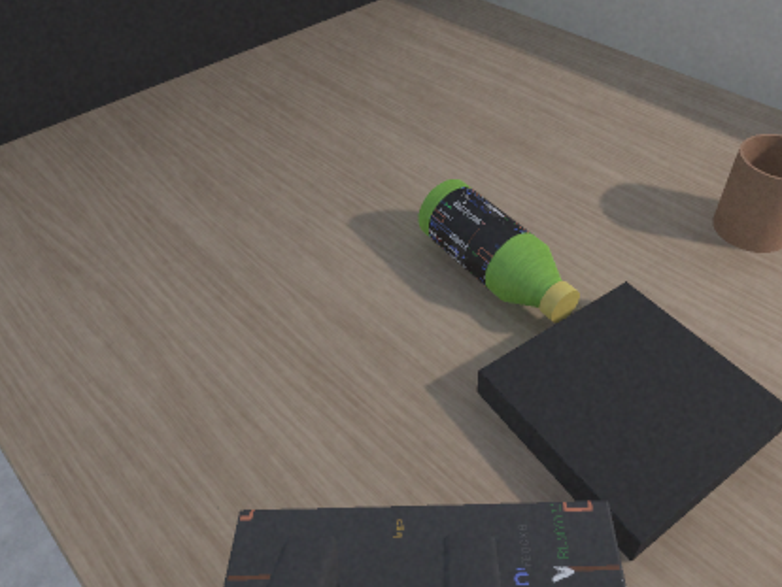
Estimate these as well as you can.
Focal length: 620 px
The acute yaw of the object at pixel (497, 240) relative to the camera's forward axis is 30°.
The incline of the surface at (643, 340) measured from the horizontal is 0°.
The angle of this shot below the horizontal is 46°.
